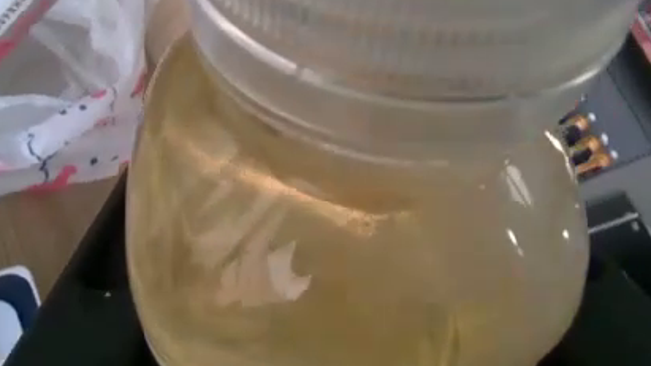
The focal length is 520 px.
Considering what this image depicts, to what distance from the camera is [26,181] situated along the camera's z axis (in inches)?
12.75

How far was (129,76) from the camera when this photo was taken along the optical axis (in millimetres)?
359

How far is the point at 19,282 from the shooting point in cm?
27.2

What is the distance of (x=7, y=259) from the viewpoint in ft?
1.099

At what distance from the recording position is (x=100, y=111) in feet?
1.094

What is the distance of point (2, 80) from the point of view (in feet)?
1.171
